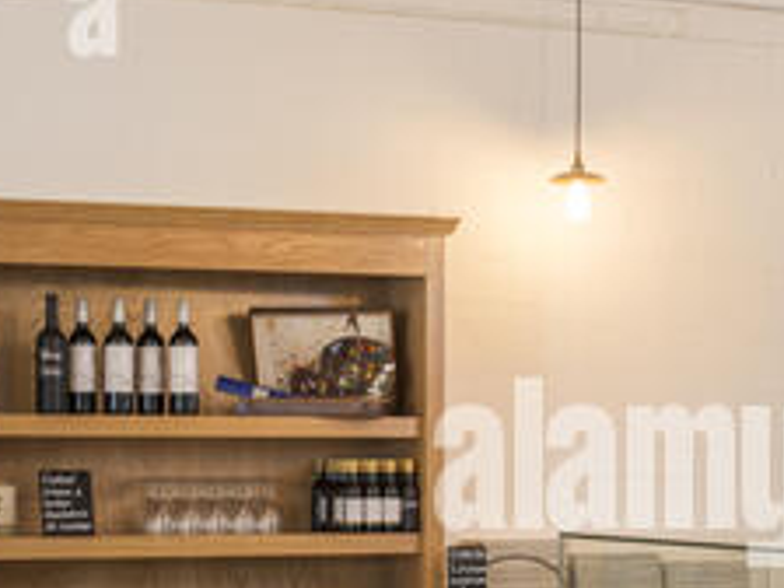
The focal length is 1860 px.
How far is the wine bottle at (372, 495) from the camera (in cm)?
535.9
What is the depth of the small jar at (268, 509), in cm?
530.5
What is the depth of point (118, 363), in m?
5.129
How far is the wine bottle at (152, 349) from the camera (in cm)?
519.1
